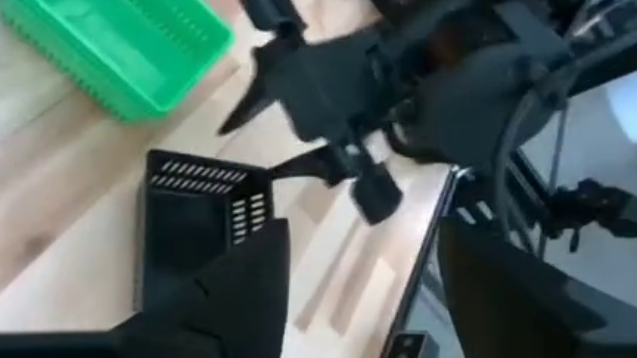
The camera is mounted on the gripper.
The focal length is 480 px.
In the real scene, point (305, 243) and point (227, 276) are separated by 0.428 m, point to point.
The camera is separated from point (227, 276) by 0.076 m.
Point (204, 280) lies at a distance from point (230, 165) of about 0.331 m.
The scene depth at point (305, 243) is 0.501 m.
Point (207, 230) and point (61, 21) are 0.204 m apart.
The camera sees point (230, 165) at a depth of 0.400 m.
Looking through the camera, point (207, 230) is about 0.430 m away.
